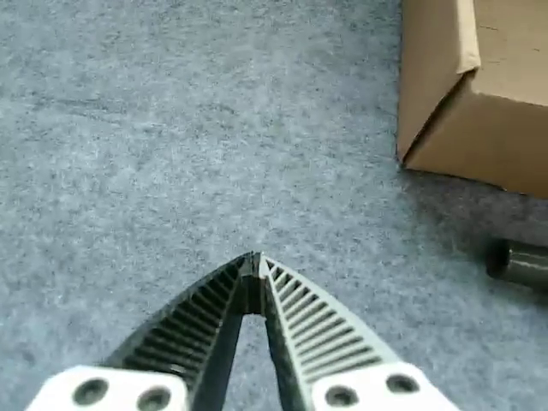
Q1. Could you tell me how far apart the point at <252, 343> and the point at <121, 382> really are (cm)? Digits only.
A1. 8.6

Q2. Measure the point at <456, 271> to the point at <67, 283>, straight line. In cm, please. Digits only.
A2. 16.5

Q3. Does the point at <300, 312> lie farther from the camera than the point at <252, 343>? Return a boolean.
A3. false

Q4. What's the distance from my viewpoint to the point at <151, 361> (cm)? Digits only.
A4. 8.2

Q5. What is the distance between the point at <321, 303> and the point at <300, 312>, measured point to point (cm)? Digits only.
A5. 0.6

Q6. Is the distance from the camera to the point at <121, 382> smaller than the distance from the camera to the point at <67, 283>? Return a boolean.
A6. true

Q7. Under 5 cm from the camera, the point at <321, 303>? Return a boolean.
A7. false

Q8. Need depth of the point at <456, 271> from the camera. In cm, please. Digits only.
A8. 17.0

